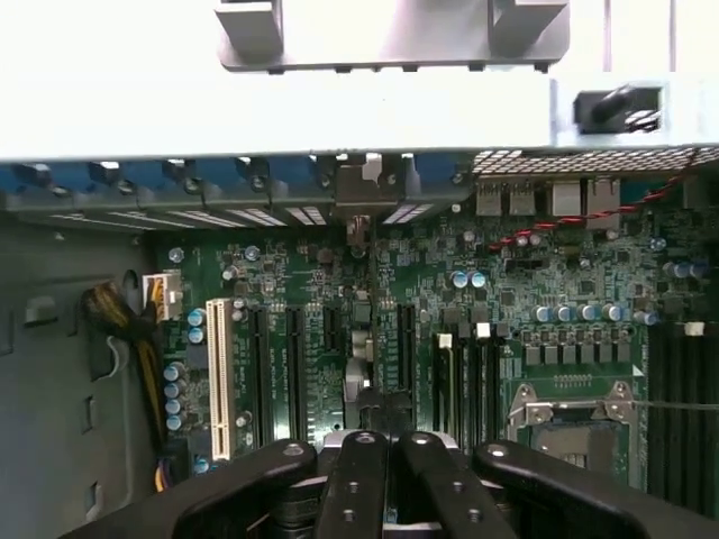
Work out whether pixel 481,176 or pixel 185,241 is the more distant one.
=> That would be pixel 185,241.
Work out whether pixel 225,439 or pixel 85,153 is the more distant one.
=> That would be pixel 225,439.
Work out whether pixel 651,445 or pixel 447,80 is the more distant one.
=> That would be pixel 651,445.
